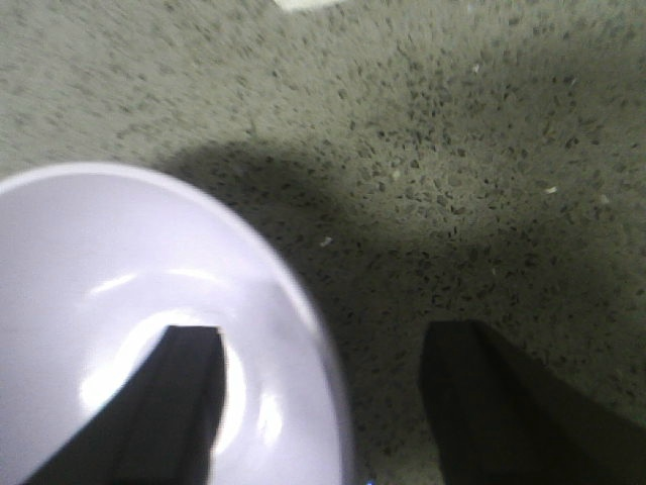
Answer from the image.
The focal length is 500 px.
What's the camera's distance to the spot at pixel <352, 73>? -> The spot at pixel <352, 73> lies at roughly 15.9 cm from the camera.
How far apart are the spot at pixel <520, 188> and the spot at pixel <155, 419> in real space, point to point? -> The estimated distance from the spot at pixel <155, 419> to the spot at pixel <520, 188> is 11.5 cm.
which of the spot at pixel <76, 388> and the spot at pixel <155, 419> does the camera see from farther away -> Looking at the spot at pixel <76, 388> and the spot at pixel <155, 419>, the one further back is the spot at pixel <76, 388>.
